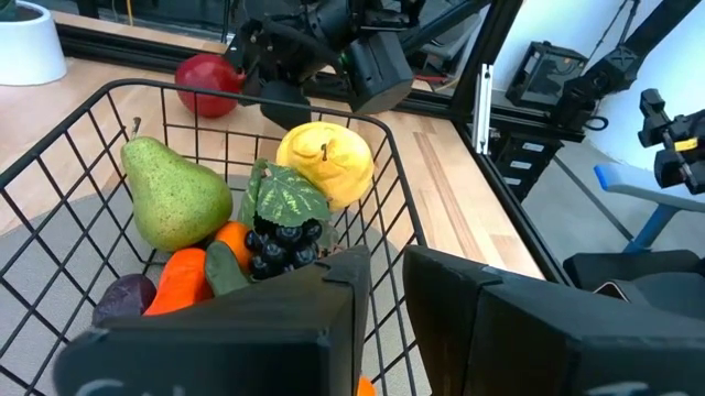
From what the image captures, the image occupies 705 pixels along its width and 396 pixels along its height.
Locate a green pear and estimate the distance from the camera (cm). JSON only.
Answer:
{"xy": [171, 198], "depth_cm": 24.8}

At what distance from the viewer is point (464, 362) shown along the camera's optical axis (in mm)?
63

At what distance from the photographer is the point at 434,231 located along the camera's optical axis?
0.42m

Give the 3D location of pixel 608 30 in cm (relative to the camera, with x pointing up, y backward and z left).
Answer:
(139.8, -286.7, -205.8)

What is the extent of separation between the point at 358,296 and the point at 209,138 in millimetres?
457

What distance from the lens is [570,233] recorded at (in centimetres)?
191.9

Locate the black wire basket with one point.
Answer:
(66, 131)

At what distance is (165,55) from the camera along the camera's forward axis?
22.79 inches

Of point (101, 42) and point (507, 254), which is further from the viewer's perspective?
point (101, 42)

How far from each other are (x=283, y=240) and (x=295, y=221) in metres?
0.01

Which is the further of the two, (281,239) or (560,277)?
(560,277)

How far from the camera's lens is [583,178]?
252.2 centimetres

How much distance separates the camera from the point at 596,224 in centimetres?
205.6

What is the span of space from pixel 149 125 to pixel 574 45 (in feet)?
12.48

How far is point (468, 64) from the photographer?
24.36 inches

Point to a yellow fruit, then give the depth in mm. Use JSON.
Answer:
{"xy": [325, 160], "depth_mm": 260}

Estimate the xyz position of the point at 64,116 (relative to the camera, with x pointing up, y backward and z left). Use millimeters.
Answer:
(103, -425, 351)

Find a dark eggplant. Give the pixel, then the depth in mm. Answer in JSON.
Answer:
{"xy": [126, 297], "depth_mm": 226}

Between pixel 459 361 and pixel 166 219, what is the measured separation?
23.8cm

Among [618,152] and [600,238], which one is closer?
[600,238]

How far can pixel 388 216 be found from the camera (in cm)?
42.5
